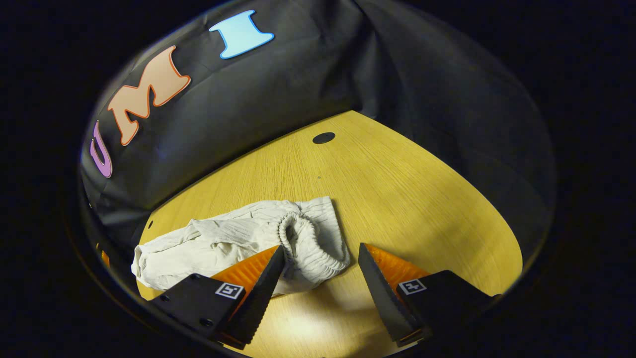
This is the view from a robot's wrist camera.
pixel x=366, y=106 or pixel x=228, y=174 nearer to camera pixel x=228, y=174
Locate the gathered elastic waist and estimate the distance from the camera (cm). x=313, y=243, 13.7 cm
